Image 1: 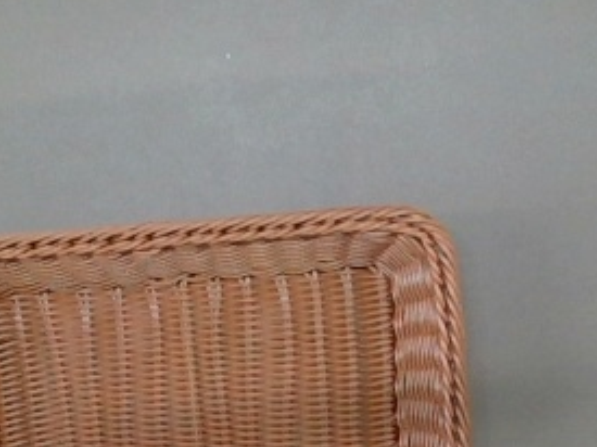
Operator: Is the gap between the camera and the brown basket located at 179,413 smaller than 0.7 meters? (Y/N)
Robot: Y
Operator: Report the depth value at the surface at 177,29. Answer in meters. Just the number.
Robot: 0.560
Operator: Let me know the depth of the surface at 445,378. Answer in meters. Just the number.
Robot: 0.488
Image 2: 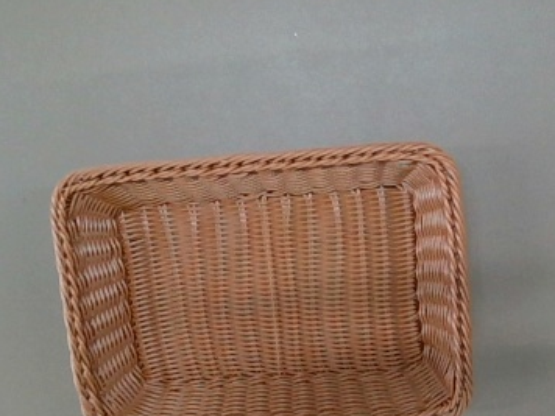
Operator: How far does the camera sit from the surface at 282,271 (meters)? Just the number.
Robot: 0.561
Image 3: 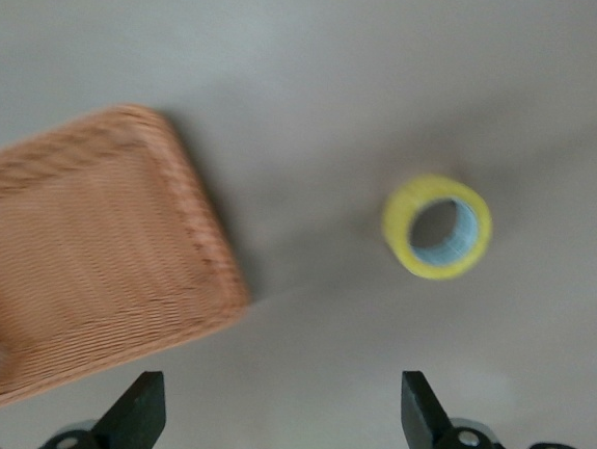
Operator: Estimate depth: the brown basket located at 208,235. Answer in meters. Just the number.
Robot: 0.392
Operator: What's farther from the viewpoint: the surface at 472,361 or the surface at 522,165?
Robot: surface at 472,361
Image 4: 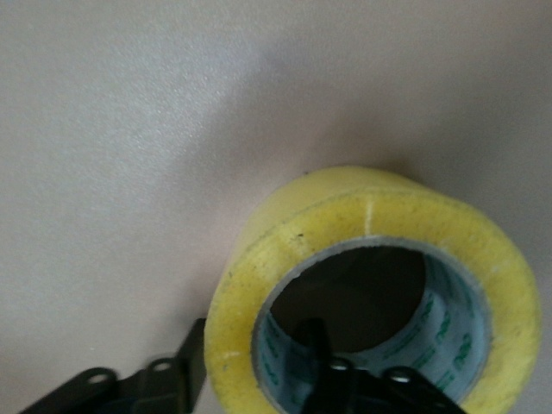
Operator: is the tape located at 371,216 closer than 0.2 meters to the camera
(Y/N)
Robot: Y
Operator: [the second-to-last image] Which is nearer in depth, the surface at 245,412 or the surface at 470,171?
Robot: surface at 470,171
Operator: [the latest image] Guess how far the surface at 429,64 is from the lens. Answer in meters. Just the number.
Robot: 0.129
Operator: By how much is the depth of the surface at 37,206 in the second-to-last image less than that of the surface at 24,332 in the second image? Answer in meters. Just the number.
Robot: 0.170
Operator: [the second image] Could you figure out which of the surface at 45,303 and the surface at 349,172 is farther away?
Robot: surface at 45,303
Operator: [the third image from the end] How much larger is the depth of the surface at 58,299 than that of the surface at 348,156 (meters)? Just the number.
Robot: 0.107
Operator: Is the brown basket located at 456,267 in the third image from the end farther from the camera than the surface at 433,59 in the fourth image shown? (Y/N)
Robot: Y
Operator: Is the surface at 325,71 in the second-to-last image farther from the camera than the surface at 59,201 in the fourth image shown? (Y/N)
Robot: Y
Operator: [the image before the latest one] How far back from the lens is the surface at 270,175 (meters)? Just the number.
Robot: 0.445
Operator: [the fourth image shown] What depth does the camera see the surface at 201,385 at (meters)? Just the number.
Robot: 0.146
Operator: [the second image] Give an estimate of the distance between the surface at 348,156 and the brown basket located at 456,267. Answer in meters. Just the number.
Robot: 0.126
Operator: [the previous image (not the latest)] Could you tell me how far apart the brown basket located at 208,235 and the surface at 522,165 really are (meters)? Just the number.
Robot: 0.362
